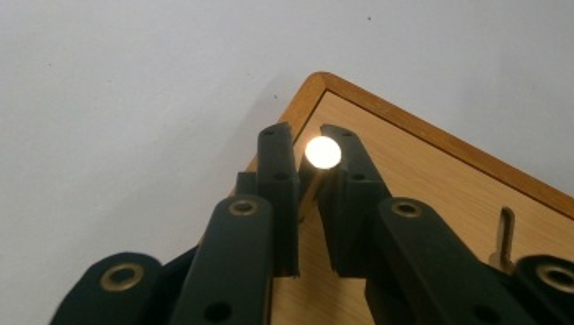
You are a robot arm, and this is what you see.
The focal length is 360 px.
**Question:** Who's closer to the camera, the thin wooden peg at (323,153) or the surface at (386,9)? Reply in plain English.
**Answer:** The nearer one is the thin wooden peg at (323,153).

